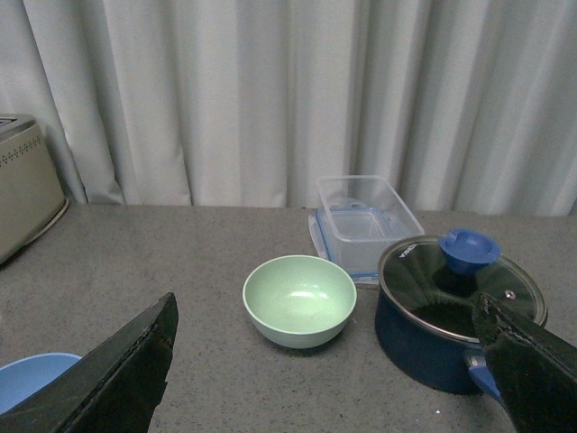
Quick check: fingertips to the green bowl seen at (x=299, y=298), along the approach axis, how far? 0.286 m
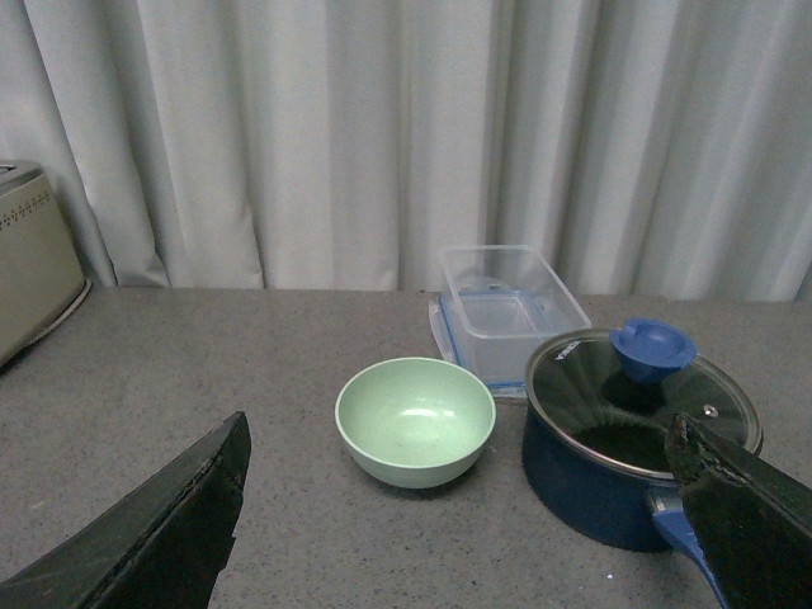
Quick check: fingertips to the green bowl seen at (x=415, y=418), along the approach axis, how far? 0.286 m
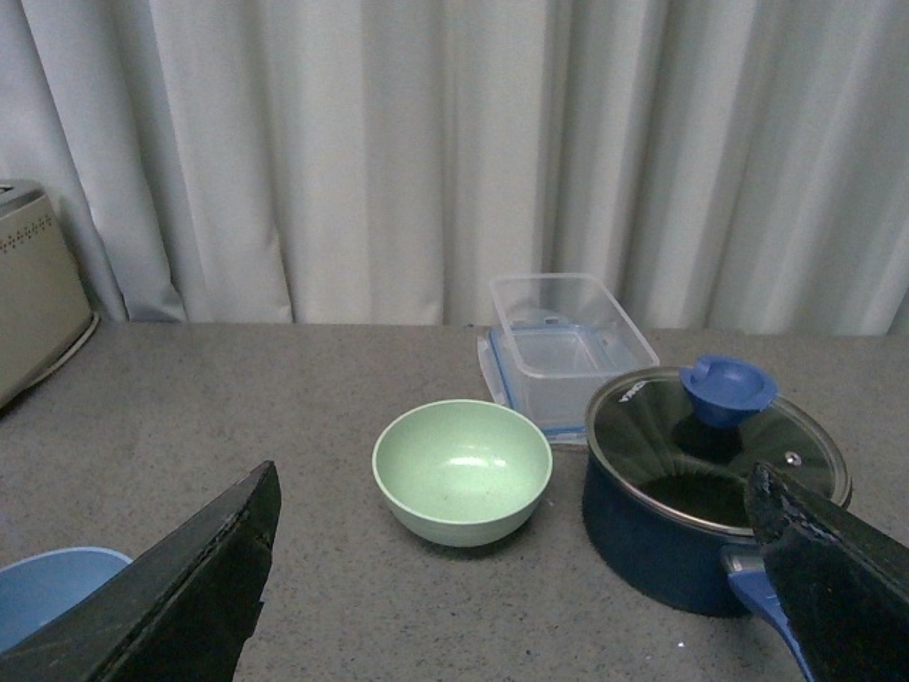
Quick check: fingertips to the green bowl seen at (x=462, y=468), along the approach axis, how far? 0.285 m
